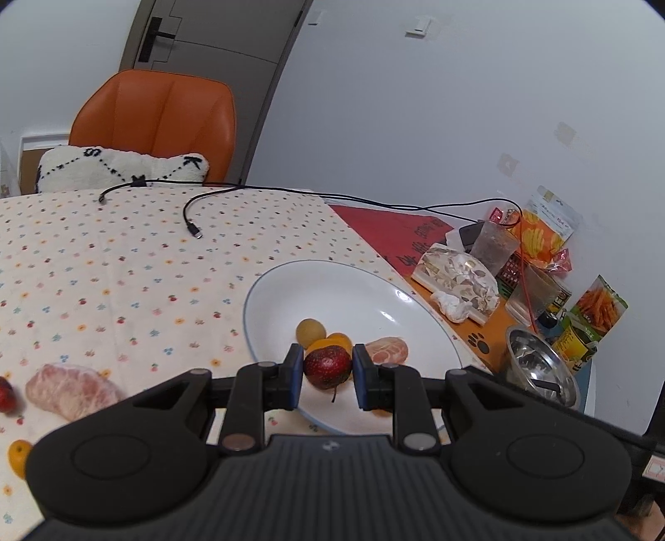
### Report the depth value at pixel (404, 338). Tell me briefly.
Roughly 31 centimetres.

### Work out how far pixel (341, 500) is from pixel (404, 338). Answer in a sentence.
It comes to 28 centimetres.

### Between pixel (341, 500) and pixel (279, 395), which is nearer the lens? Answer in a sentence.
Pixel (341, 500) is nearer the lens.

